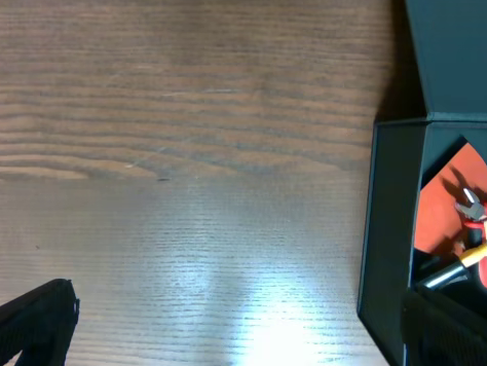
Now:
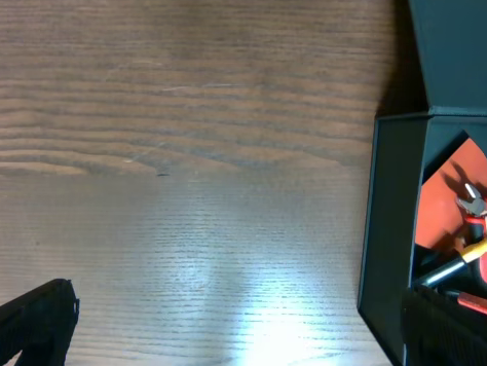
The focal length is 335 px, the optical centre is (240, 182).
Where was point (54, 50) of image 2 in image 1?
[56, 56]
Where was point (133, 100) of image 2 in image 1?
[133, 105]
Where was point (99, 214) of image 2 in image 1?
[99, 218]
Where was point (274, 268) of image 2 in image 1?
[274, 273]
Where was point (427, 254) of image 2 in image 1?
[426, 258]
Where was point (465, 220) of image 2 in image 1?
[464, 224]
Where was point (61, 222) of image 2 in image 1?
[61, 227]
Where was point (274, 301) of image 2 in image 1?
[274, 306]
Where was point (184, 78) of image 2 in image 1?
[184, 84]
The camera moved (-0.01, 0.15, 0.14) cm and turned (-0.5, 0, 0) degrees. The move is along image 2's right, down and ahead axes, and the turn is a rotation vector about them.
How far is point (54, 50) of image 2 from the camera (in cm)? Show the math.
Match in image 1: (56, 56)
Lens distortion: small
Corrected for the turn = (56, 56) rotated by (0.5, 0, 0) degrees = (55, 53)
Parallax in y = 53 - 50 = 3 px, too small to triangulate
Estimated depth: about 27.4 cm
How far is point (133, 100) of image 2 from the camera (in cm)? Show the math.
Match in image 1: (133, 105)
Lens distortion: small
Corrected for the turn = (133, 105) rotated by (0.5, 0, 0) degrees = (133, 102)
Parallax in y = 102 - 100 = 2 px, too small to triangulate
Estimated depth: about 28.1 cm
